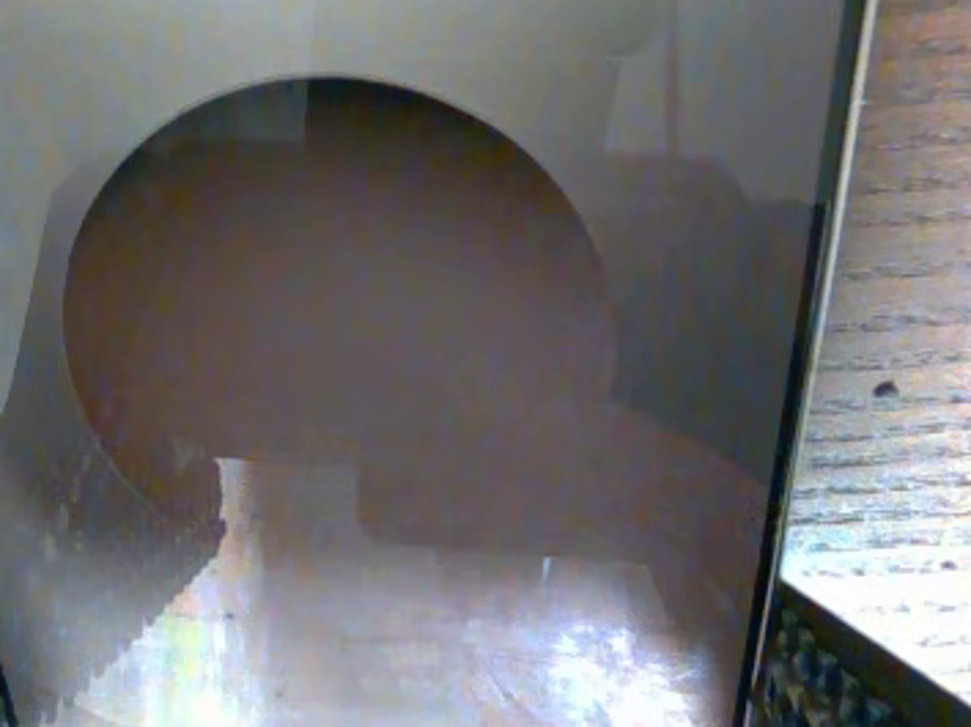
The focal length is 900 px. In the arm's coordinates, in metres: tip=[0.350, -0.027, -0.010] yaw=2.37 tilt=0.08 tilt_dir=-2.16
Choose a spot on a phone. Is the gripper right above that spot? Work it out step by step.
Phone: at (338, 111)
Spot straight below the gripper: (381, 628)
Offset right in the picture ≈ -0.004 m
Offset up in the picture ≈ 0.056 m
Picture right, in the arm's axes = (cos(yaw), sin(yaw)) = (cos(2.37), sin(2.37)) = (-0.717, 0.697)
Picture up, in the arm's axes = (-sin(yaw), cos(yaw)) = (-0.697, -0.717)
Move = offset right * picture right + offset up * picture up = -0.004 * (-0.717, 0.697) + 0.056 * (-0.697, -0.717) = (-0.036, -0.043) m
Goal = tip + move = (0.350, -0.027) + (-0.036, -0.043) = (0.314, -0.070) m
Length of the move = sqrt((-0.036)^2 + (-0.043)^2) = 0.056 m
Lined up (within 0.02 m)? 0.056 >= 0.02, so no
